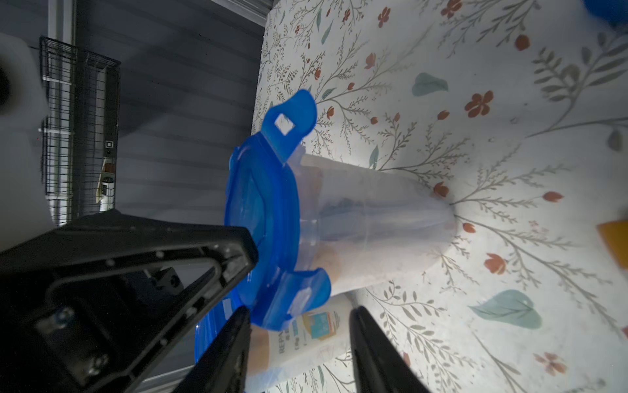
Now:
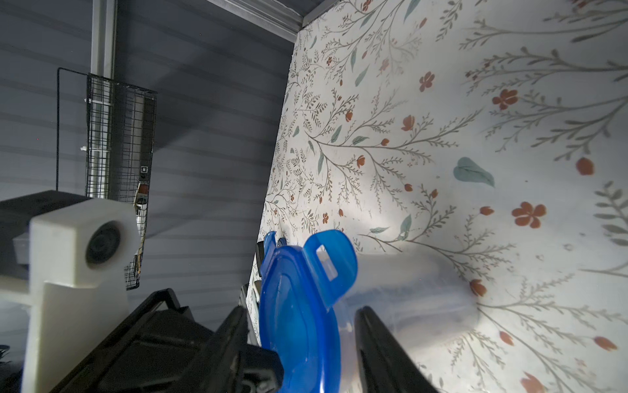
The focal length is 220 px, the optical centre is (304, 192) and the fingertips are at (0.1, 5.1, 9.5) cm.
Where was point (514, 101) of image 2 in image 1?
[459, 6]
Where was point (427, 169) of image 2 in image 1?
[389, 97]
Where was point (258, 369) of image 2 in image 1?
[221, 242]
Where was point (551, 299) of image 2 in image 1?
[504, 174]
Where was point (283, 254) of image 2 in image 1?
[247, 149]
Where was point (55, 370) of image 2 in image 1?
out of view
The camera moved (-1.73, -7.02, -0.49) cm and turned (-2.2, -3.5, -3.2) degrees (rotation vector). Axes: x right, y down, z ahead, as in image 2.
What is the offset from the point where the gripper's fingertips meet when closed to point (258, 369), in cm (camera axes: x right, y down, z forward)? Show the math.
Same point in image 1: (221, 242)
Lens distortion: small
With the camera's turn undone = (221, 242) rotated by (2.2, 3.5, 3.2) degrees = (234, 228)
Disparity in y = 228 - 369 = -141 px
Pixels from centre = 228 - 192 = 36 px
Depth = (focal length * move down - pixels from centre * move ahead) / disparity = (220 * (-7.02) - 36 * (-0.49)) / (-141) = (-1544.4 - (-17.64)) / (-141) = -1526.76 / (-141) = 10.8 cm
Right of the camera ~ -2.2 cm
Down from the camera ~ 8.1 cm
From the fingertips = (right, down, depth) - fingertips = (-2.2, 8.1, 10.8) - (0.1, 5.1, 9.5) = (-2.3, 3.0, 1.3) cm
If I closed now, would that point be between the fingertips? no
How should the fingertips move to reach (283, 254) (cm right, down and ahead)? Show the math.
Same point in image 1: (247, 149)
Lens distortion: small
With the camera's turn undone = (247, 149) rotated by (2.2, 3.5, 3.2) degrees = (263, 138)
Disparity in y = 138 - 254 = -116 px
Pixels from centre = 138 - 192 = -54 px
Depth = (focal length * move down - pixels from centre * move ahead) / disparity = (220 * (-7.02) - (-54) * (-0.49)) / (-116) = (-1544.4 - 26.46) / (-116) = -1570.86 / (-116) = 13.5 cm
Right of the camera ~ -1.3 cm
Down from the camera ~ 3.5 cm
From the fingertips = (right, down, depth) - fingertips = (-1.3, 3.5, 13.5) - (0.1, 5.1, 9.5) = (-1.4, -1.6, 4.0) cm
If I closed now, would that point be between the fingertips? no
